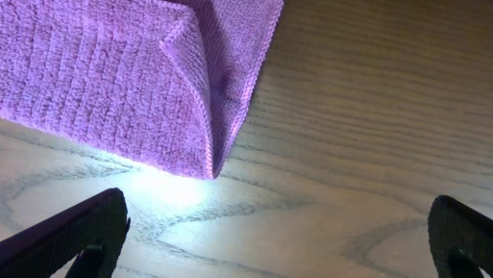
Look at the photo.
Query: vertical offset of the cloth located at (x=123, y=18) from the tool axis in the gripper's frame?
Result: It's 1.8 in up.
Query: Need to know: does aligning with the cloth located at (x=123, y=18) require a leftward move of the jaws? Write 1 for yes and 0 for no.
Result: 1
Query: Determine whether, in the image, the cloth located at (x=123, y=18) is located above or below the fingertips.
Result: The cloth located at (x=123, y=18) appears above the fingertips in the image.
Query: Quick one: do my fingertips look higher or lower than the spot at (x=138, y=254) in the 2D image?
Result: The fingertips are higher in the 2D image.
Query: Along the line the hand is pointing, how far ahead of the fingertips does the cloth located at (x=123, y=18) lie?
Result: Roughly 3.5 in ahead of the tips.
